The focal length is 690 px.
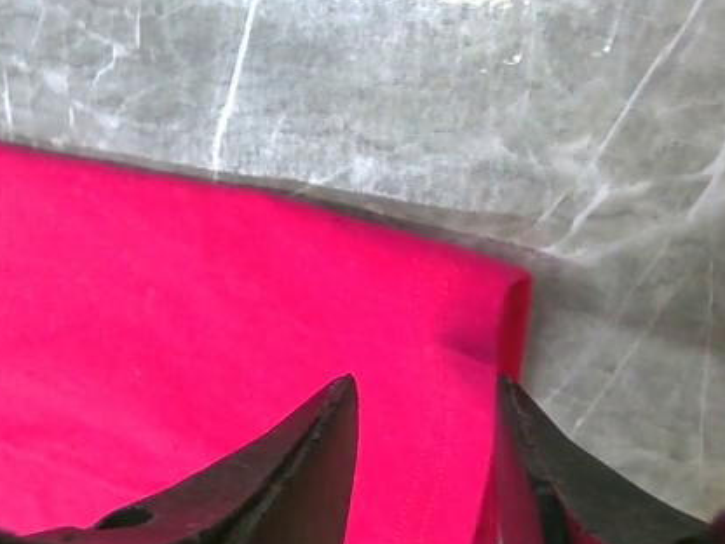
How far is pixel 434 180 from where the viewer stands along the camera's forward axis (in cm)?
17.3

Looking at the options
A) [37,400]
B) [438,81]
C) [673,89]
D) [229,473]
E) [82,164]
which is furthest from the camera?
[37,400]

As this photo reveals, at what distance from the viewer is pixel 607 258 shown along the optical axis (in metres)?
0.160

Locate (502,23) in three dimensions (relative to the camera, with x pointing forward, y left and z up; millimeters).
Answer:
(153, -31, 55)

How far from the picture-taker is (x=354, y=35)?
16.9 cm

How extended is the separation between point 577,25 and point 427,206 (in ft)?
0.183

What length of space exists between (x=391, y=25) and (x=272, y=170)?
2.03 inches

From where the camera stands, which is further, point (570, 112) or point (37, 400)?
point (37, 400)

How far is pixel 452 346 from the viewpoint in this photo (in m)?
0.180

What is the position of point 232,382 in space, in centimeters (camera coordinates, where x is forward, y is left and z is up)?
(22.0, 4.0, -3.5)

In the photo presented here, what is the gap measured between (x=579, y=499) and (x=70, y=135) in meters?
0.193

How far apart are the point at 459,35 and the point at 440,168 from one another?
3.1 cm

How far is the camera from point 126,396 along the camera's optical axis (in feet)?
0.809

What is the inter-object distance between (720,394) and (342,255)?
104mm

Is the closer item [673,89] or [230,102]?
[673,89]

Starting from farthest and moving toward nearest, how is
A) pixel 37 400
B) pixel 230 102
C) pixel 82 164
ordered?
1. pixel 37 400
2. pixel 82 164
3. pixel 230 102

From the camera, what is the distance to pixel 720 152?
14.1cm

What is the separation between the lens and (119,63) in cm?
20.3

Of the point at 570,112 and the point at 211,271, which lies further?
the point at 211,271

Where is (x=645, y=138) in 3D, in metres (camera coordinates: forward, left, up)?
(0.147, -0.063, 0.030)

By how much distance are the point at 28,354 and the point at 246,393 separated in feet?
0.311

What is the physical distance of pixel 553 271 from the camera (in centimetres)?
16.7

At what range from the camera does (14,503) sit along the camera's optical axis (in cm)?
30.8
